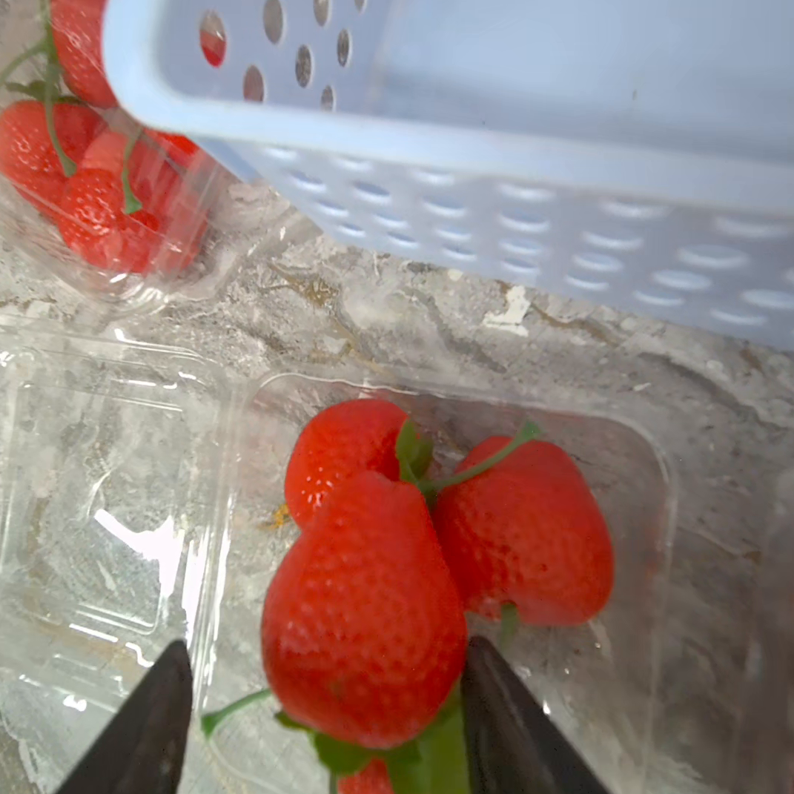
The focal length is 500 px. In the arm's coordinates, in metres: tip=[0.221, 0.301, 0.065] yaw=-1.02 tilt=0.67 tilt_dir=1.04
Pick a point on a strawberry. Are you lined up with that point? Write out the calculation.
Strawberry: pixel (360, 609)
Spot straight below the gripper: (335, 670)
Error right in the image ≈ 0.007 m
Error up in the image ≈ 0.013 m
Image right, in the arm's axes = (cos(yaw), sin(yaw)) = (cos(-1.02), sin(-1.02)) = (0.523, -0.852)
Image up, in the arm's axes = (-sin(yaw), cos(yaw)) = (0.852, 0.523)
Move = error right × image right + error up × image up = 0.007 × (0.523, -0.852) + 0.013 × (0.852, 0.523) = (0.015, 0.001) m
New position = tip + move = (0.221, 0.301) + (0.015, 0.001) = (0.236, 0.302) m
Distance to move = √(0.015² + 0.001²) = 0.015 m
Lined up (within 0.02 m)? 0.015 < 0.02, so yes
